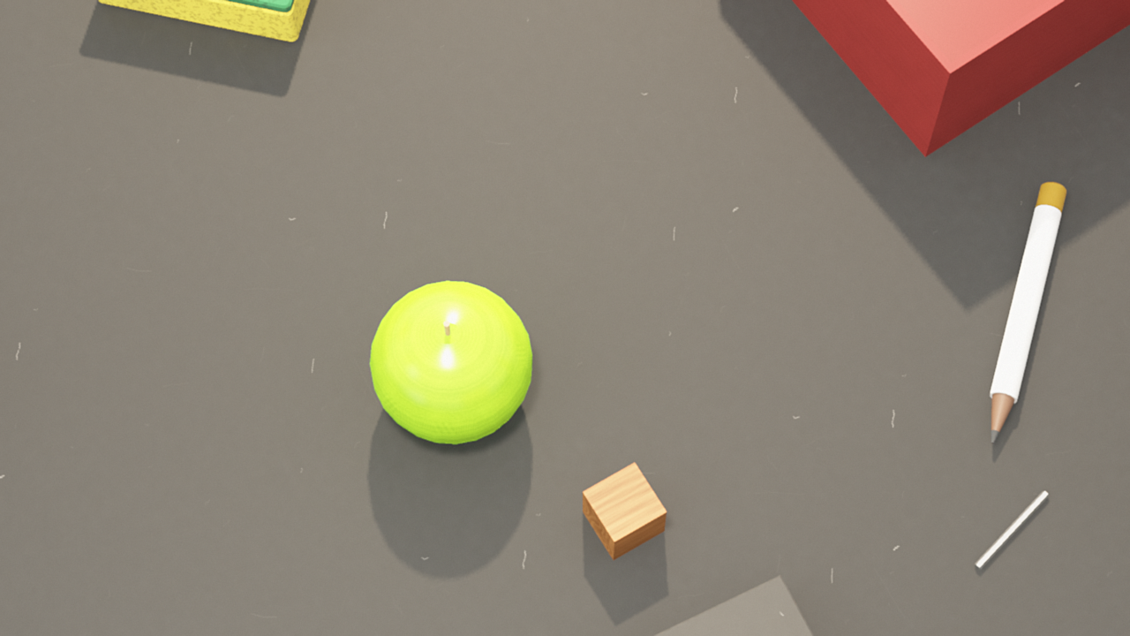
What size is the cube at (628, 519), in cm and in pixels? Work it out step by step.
Actual span ~ 3.2 cm
Edges: (605, 479), (642, 542)
Span in the image = sqrt((642 - 605)**2 + (542 - 479)**2) = 73 px
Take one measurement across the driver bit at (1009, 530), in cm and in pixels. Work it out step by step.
Actual span ~ 4.7 cm
Edges: (976, 567), (1046, 492)
Span in the image = sqrt((1046 - 976)**2 + (567 - 492)**2) = 103 px
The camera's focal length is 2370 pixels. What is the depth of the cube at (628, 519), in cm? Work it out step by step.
Distance = focal length * actual span / span in the image = 2370 * 3.2 / 73 = 103.9 cm
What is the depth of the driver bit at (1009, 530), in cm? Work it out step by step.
Distance = focal length * actual span / span in the image = 2370 * 4.7 / 103 = 108.1 cm
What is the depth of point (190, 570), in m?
1.02
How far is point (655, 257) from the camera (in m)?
1.08
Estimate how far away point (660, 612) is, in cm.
101.4
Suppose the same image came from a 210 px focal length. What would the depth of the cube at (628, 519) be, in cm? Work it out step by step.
Distance = focal length * actual span / span in the image = 210 * 3.2 / 73 = 9.2 cm
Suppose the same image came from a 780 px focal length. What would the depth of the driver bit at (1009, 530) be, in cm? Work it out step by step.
Distance = focal length * actual span / span in the image = 780 * 4.7 / 103 = 35.6 cm
